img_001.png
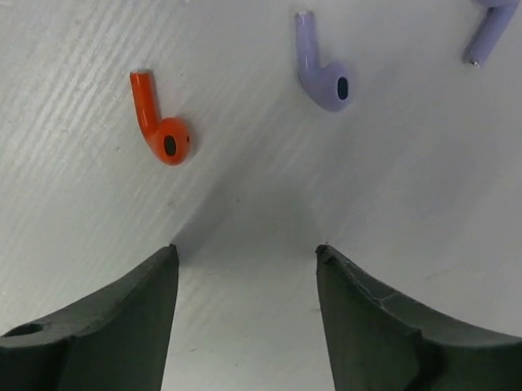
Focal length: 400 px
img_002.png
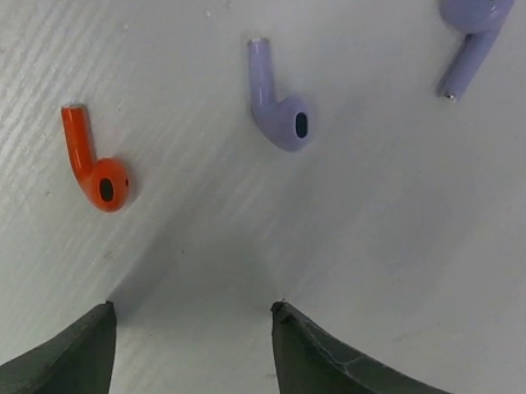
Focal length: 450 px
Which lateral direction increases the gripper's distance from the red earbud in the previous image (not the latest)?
Right.
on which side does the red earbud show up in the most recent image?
Left.
